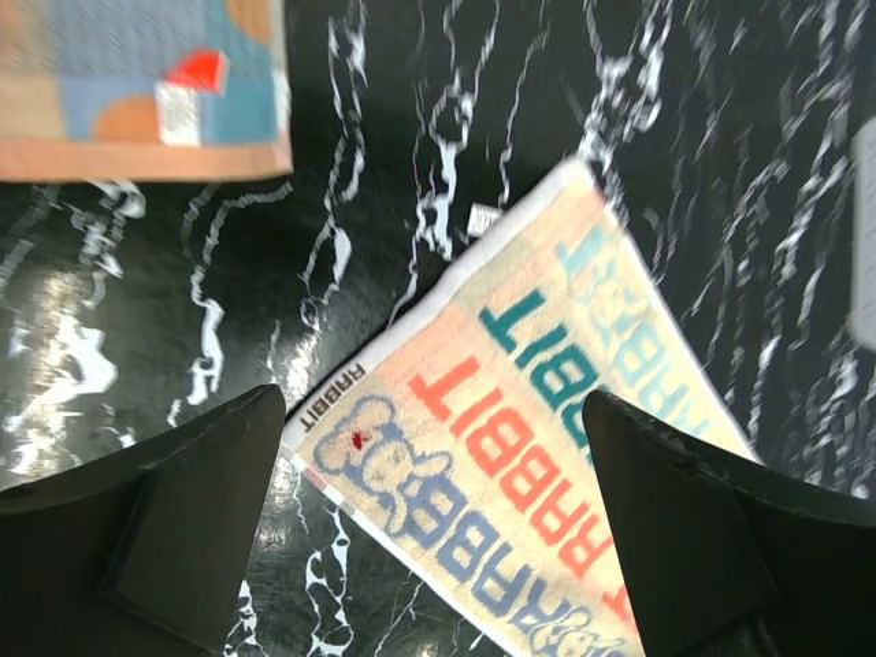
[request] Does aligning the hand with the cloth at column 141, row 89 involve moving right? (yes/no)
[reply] No.
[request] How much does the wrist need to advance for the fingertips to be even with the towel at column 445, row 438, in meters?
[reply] That'd be 0.080 meters.
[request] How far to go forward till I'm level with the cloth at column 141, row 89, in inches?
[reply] 5.7 inches forward.
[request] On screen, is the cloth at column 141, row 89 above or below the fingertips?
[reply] The cloth at column 141, row 89 appears above the fingertips in the image.
